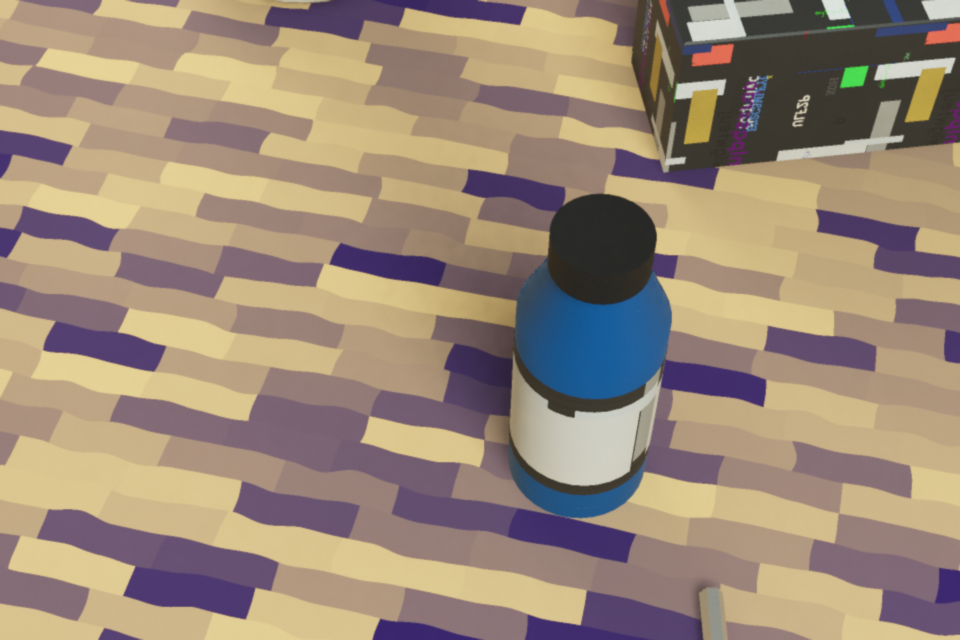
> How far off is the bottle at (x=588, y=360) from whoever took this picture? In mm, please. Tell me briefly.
Approximately 441 mm.
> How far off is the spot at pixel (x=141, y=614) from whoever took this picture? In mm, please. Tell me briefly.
Approximately 486 mm.
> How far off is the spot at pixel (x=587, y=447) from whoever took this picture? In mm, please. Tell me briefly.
Approximately 474 mm.
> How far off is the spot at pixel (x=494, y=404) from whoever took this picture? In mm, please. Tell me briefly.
Approximately 536 mm.
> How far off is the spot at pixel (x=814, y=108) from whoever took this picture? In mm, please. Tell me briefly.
Approximately 585 mm.
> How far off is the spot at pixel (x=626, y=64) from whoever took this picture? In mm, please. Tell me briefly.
Approximately 639 mm.
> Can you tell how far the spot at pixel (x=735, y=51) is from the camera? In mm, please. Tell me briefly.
Estimated at 555 mm.
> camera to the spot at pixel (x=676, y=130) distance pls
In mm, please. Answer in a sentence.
It's roughly 584 mm from the lens.
